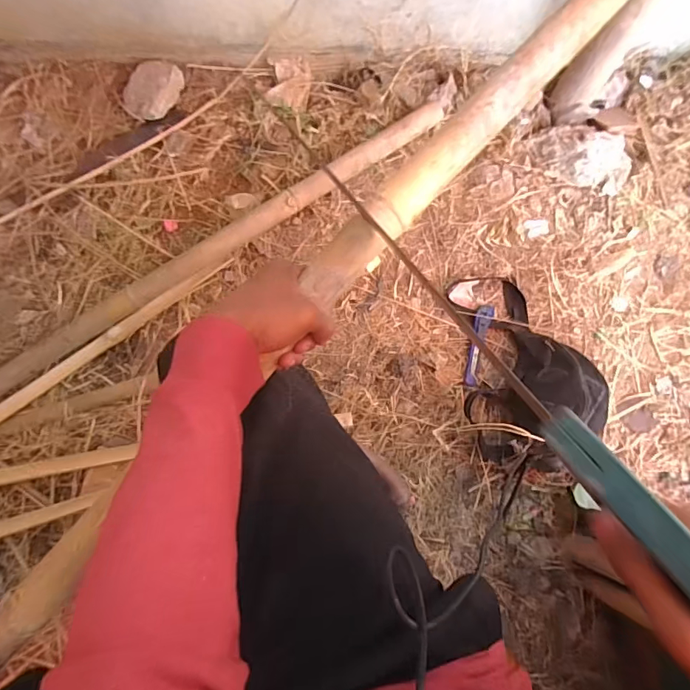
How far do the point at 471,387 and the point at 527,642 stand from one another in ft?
1.28

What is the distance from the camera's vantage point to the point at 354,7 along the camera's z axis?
0.72m

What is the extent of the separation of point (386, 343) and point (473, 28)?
22.10 inches

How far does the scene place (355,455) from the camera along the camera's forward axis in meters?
0.42

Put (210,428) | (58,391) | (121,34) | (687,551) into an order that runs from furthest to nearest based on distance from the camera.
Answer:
(121,34)
(58,391)
(210,428)
(687,551)

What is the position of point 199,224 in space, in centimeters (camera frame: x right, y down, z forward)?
(-25.6, -21.2, 77.7)

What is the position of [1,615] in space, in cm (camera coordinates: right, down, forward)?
(-28.6, 22.6, 37.0)

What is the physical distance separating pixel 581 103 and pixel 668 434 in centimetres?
58.5

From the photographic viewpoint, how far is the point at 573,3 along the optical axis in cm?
36.2

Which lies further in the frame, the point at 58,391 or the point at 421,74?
the point at 421,74

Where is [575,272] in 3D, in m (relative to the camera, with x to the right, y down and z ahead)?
(0.405, -0.128, 0.779)

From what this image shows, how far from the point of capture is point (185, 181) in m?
0.80

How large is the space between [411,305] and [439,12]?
0.48 meters

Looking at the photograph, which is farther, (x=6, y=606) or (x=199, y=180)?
(x=199, y=180)

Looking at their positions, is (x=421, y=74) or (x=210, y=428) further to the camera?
(x=421, y=74)

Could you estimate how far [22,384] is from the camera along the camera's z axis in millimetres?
703

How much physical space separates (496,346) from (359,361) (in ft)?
0.78

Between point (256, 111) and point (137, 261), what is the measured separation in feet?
1.13

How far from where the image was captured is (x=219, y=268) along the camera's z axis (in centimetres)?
75.5

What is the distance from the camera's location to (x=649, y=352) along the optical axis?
2.497ft

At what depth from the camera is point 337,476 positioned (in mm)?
408

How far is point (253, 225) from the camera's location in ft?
2.38

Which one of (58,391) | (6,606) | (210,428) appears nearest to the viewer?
(210,428)
